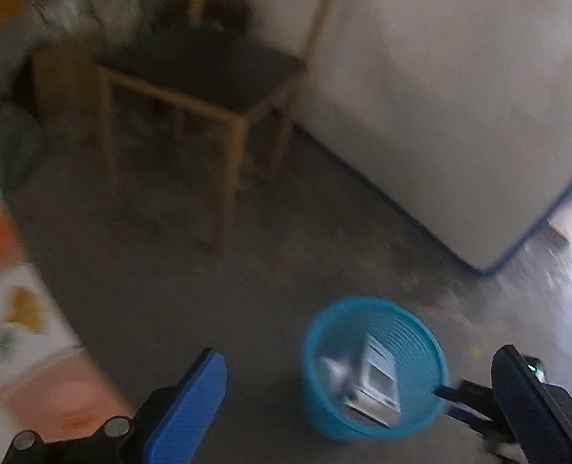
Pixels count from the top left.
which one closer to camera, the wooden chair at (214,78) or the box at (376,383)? The box.
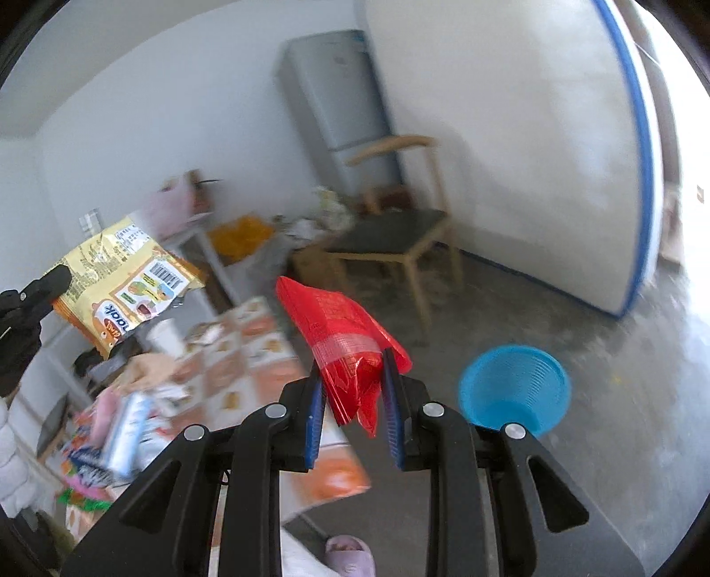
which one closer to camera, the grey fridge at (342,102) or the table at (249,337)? The table.
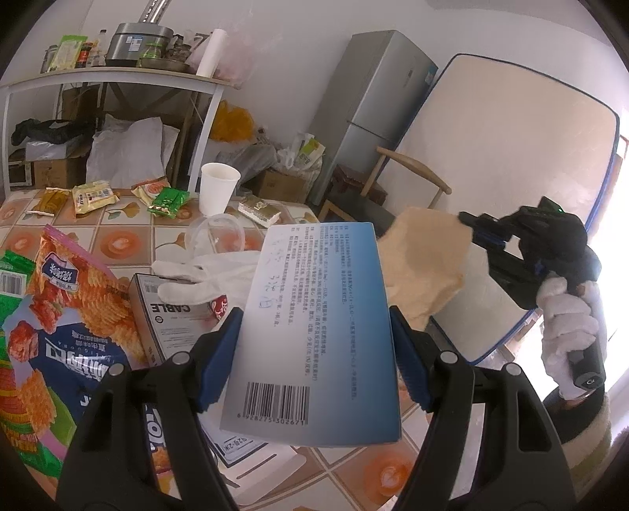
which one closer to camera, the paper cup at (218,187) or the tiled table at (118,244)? The tiled table.
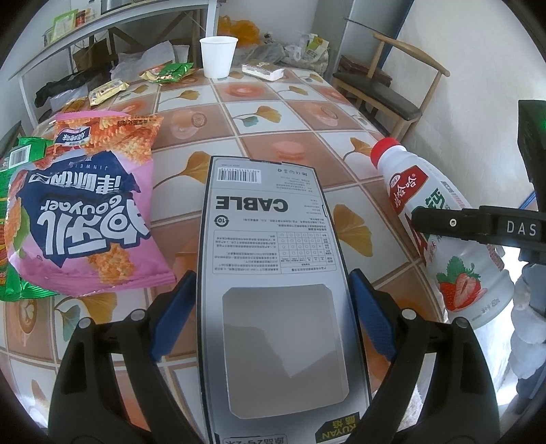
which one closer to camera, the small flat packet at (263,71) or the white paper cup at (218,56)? The white paper cup.
